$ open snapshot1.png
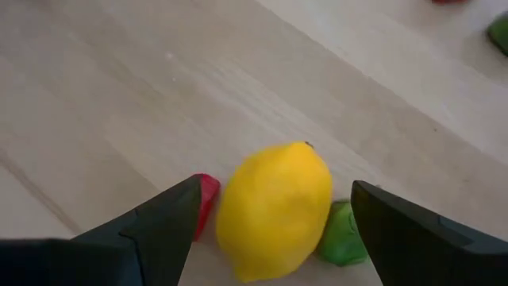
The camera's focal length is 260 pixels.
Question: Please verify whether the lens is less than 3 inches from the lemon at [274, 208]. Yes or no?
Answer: No

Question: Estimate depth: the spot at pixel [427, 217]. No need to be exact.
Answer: Somewhere near 3 inches.

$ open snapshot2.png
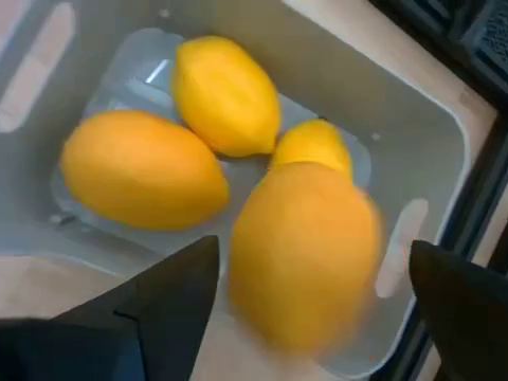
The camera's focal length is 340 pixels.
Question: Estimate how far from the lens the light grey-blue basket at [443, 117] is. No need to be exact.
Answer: 7 inches.

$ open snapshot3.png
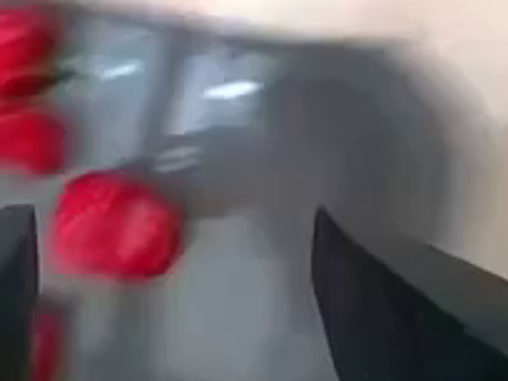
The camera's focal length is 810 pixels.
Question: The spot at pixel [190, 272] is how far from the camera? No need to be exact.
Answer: The depth is 10 inches.

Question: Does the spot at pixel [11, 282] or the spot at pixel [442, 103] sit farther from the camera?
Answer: The spot at pixel [442, 103], it's more distant.

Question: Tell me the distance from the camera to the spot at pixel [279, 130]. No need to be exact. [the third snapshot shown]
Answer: About 9 inches.

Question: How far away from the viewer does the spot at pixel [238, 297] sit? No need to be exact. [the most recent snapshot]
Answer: Close to 10 inches.

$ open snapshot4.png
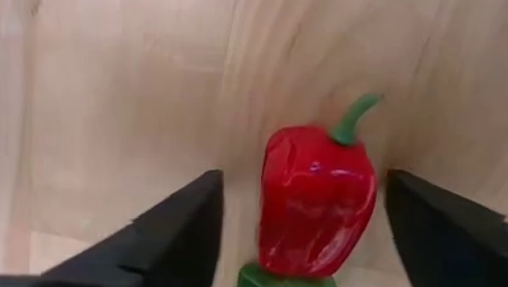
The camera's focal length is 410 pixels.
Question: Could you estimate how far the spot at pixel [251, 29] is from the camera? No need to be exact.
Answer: Close to 4 inches.

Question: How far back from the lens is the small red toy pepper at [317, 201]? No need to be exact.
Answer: 4 inches from the camera.

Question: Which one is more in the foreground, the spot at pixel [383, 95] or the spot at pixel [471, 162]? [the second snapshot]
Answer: The nearer one is the spot at pixel [383, 95].

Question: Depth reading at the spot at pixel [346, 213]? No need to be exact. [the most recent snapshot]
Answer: 4 inches from the camera.

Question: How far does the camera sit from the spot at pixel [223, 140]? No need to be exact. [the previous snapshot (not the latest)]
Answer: 9 inches.

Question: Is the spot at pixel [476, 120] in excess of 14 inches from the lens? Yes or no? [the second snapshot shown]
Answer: No

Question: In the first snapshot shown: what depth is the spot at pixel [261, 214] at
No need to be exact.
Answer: 4 inches, roughly.

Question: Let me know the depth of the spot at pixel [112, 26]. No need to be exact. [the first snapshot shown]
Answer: I'd estimate 7 inches.

